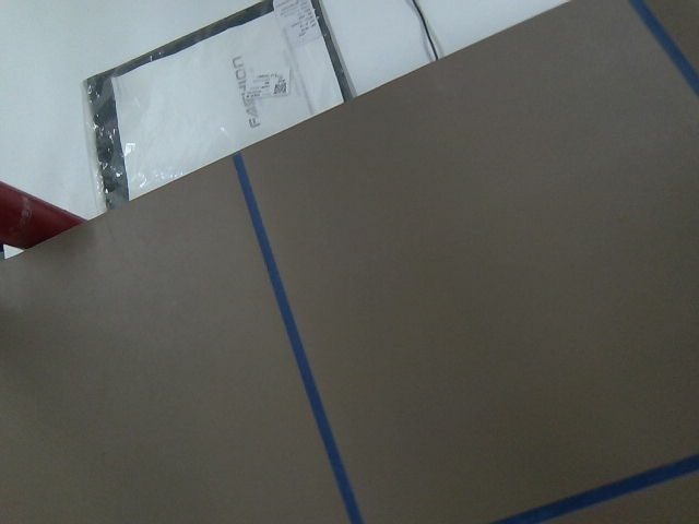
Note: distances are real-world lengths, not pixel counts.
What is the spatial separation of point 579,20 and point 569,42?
22 mm

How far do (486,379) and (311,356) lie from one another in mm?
127

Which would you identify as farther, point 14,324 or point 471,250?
point 14,324

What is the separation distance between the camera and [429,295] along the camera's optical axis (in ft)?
1.22

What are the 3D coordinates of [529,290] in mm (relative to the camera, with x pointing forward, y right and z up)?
(356, 125, -18)

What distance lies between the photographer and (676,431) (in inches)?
12.23

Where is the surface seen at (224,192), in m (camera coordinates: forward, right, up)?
(0.439, -0.108, 0.063)

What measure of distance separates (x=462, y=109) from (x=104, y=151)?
1.315 ft

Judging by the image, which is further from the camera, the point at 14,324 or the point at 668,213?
the point at 14,324

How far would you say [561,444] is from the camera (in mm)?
325

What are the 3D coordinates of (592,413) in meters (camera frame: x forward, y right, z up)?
(0.326, 0.156, -0.095)

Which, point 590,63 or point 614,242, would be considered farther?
point 590,63

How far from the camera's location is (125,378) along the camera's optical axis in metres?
0.42

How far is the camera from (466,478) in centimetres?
33.4

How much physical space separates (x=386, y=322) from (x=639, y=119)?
9.28 inches

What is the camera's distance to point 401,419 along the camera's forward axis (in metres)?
0.35

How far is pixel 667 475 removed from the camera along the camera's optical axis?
305 mm

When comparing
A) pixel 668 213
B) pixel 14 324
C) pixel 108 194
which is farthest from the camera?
pixel 108 194

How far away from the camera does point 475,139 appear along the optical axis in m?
0.39

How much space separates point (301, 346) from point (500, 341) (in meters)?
0.14

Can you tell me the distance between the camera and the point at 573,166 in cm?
37.0

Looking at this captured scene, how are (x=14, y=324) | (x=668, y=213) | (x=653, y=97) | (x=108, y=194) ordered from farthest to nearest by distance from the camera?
(x=108, y=194), (x=14, y=324), (x=653, y=97), (x=668, y=213)

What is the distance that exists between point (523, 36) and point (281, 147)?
0.712 feet
